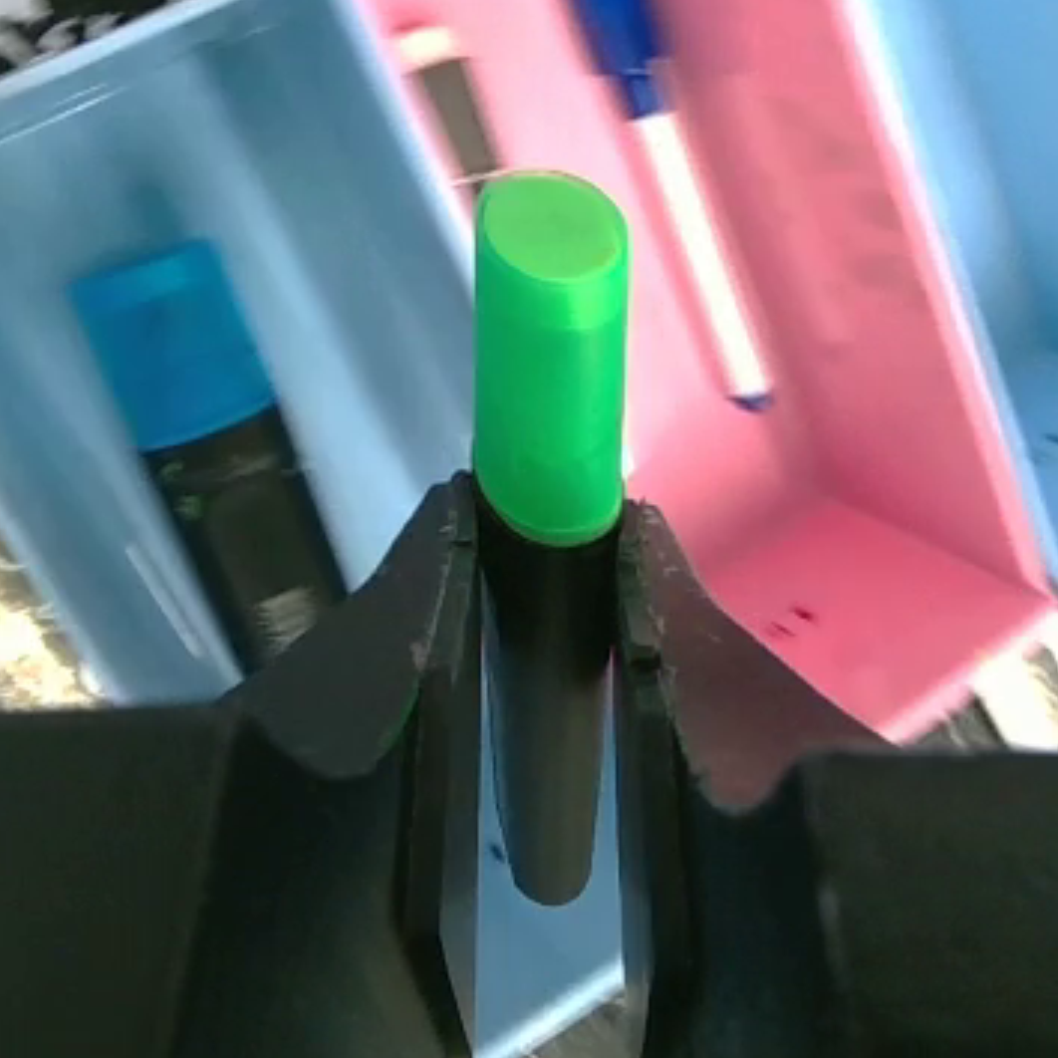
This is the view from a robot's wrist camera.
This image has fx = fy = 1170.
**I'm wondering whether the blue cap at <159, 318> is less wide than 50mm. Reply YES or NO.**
YES

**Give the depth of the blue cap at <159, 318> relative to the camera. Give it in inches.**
Approximately 8.1in.

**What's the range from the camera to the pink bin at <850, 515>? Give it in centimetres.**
Looks like 27.3cm.

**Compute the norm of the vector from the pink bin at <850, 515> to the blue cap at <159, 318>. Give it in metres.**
Estimated: 0.160m.

